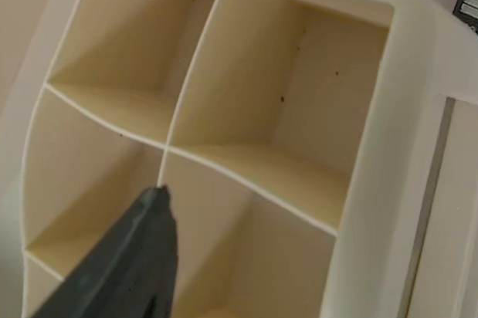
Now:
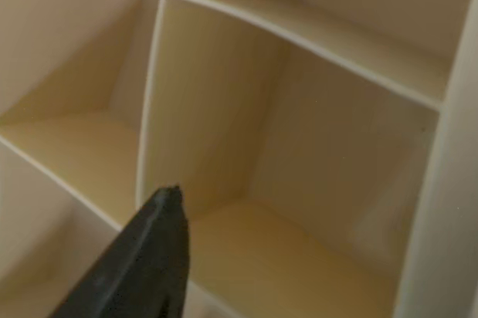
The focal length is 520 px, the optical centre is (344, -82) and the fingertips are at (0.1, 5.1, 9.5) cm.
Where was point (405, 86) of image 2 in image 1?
[318, 220]
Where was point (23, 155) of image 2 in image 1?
[50, 271]
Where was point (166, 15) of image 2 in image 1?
[167, 165]
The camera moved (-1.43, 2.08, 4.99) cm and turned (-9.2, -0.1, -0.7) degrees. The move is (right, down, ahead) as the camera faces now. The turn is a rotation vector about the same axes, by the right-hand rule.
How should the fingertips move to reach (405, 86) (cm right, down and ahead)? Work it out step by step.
Same point in image 1: (318, 220)
Lens distortion: small
Corrected for the turn = (318, 220) rotated by (9.2, 0.1, 0.7) degrees = (318, 117)
Parallax in x = 318 - 405 = -87 px
Pixels from centre = 318 - 344 = -26 px
Depth = (focal length × move right - pixels from centre × move ahead) / parallax = (520 × (-1.43) - (-26) × 4.99) / (-87) = (-743.6 - (-129.74)) / (-87) = -613.86 / (-87) = 7.1 cm
Right of the camera ≈ 0.8 cm
Down from the camera ≈ 2.1 cm
From the fingertips = (right, down, depth) - fingertips = (0.8, 2.1, 7.1) - (0.1, 5.1, 9.5) = (0.7, -3.0, -2.4) cm
Between the fingers? no
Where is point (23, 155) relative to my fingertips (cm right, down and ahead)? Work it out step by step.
Same point in image 1: (50, 271)
Lens distortion: small
Corrected for the turn = (50, 271) rotated by (9.2, 0.1, 0.7) degrees = (73, 157)
Parallax in x = 73 - 23 = 50 px
Pixels from centre = 73 - 344 = -271 px
Depth = (focal length × move right - pixels from centre × move ahead) / parallax = (520 × (-1.43) - (-271) × 4.99) / 50 = (-743.6 - (-1352.29)) / 50 = 608.69 / 50 = 12.2 cm
Right of the camera ≈ -7.6 cm
Down from the camera ≈ 5.2 cm
From the fingertips = (right, down, depth) - fingertips = (-7.6, 5.2, 12.2) - (0.1, 5.1, 9.5) = (-7.7, 0.1, 2.7) cm
Between the fingers? no
